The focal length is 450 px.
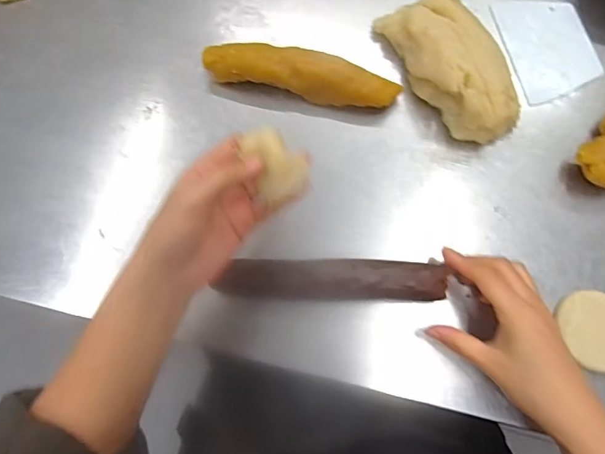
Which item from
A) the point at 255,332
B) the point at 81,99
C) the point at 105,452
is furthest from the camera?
the point at 81,99

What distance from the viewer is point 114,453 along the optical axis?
0.31 meters

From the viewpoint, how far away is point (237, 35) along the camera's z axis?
1.577ft

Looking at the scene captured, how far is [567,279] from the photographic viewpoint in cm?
40.6

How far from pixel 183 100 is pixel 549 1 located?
414 millimetres

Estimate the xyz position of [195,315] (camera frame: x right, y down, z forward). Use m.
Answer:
(-0.093, 0.076, 0.405)

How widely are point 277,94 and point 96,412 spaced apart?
12.30 inches

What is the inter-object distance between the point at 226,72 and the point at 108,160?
15.1 cm

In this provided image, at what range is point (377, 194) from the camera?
43.8 cm

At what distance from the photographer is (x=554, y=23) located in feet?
1.50

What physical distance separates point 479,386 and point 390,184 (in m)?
0.19

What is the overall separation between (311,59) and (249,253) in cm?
19.3

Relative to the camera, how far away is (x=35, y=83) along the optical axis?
0.47 m

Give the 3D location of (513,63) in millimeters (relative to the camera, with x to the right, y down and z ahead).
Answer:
(219, -171, 450)

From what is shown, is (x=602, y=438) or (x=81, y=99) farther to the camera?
(x=81, y=99)

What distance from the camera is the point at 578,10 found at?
0.47 metres

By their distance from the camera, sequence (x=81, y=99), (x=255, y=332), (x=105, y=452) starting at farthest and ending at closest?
(x=81, y=99), (x=255, y=332), (x=105, y=452)

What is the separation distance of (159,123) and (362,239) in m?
0.24

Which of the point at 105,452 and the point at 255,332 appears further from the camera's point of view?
the point at 255,332

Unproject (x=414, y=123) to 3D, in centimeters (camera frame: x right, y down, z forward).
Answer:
(11.3, -10.6, 44.5)

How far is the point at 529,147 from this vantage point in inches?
17.05

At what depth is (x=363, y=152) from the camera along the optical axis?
0.44m
